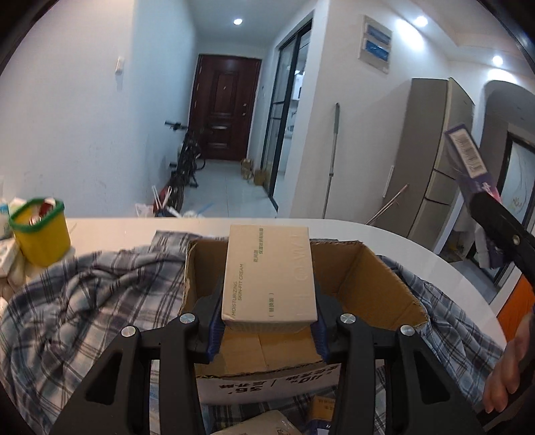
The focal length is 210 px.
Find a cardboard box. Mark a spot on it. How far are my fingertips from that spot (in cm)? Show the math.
Where the fingertips would meet: pixel (266, 279), depth ≈ 13.1 cm
Cardboard box: pixel (268, 289), depth ≈ 8.8 cm
Ahead = object depth − fingertip depth = 8.8 − 13.1 = -4.3 cm
Right of the fingertips ≈ 0.1 cm
Down from the fingertips ≈ -0.7 cm
Straight-line distance = √(ahead² + right² + down²) = √((-4.3)² + 0.1² + (-0.7)²) = 4.4 cm
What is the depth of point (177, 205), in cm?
171.1
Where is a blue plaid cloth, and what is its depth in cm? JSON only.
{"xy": [119, 284], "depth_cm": 20.7}
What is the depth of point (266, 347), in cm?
19.5
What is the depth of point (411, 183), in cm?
140.7
